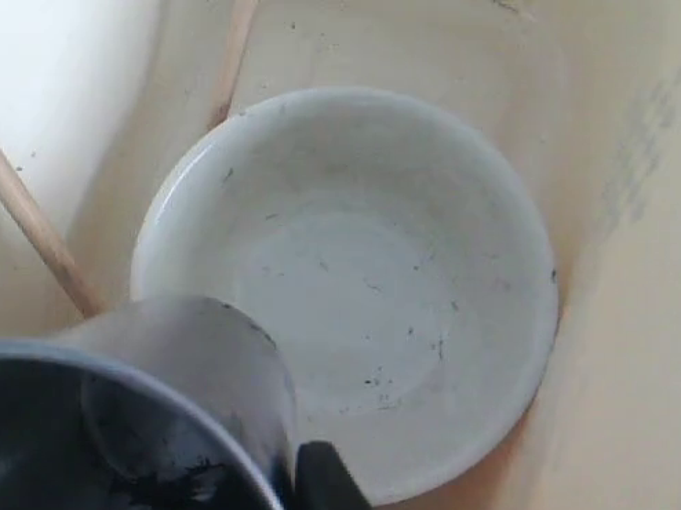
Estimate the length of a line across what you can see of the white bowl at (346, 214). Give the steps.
Actual size ≈ 13.6 cm
Edge pixels: (211, 133), (527, 405)
Apparent size = √((527 - 211)² + (405 - 133)²) = 417 px
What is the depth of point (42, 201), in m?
0.229
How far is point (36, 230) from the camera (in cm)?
22.8
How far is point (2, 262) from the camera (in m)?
0.216
